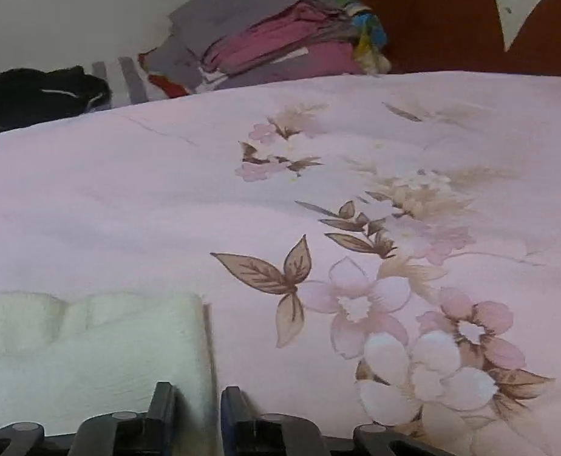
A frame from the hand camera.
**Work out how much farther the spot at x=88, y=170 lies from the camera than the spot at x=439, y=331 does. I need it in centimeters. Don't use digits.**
nine centimetres

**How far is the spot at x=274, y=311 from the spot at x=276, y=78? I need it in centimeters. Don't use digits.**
ninety-eight centimetres

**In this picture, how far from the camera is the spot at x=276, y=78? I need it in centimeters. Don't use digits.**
one hundred eight centimetres

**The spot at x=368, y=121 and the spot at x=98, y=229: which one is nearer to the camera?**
the spot at x=98, y=229

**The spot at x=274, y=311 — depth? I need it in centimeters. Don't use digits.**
nineteen centimetres

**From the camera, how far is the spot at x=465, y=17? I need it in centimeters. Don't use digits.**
ninety-nine centimetres

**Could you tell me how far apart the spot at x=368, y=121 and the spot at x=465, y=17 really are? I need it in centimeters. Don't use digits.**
eighty-eight centimetres

